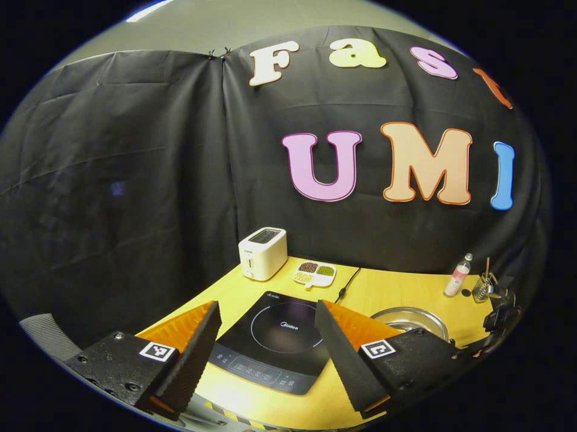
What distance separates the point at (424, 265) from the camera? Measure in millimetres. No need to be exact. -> 621 mm
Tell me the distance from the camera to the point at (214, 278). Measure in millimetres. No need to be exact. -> 838 mm
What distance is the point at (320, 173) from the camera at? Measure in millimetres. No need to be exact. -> 693 mm
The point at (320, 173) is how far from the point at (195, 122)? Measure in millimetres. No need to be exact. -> 602 mm
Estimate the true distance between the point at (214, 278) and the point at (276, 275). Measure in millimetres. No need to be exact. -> 352 mm
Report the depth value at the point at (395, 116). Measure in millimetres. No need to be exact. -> 489 mm
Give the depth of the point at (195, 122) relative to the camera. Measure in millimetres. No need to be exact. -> 685 mm
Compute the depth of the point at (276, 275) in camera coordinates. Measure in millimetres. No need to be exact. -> 706 mm
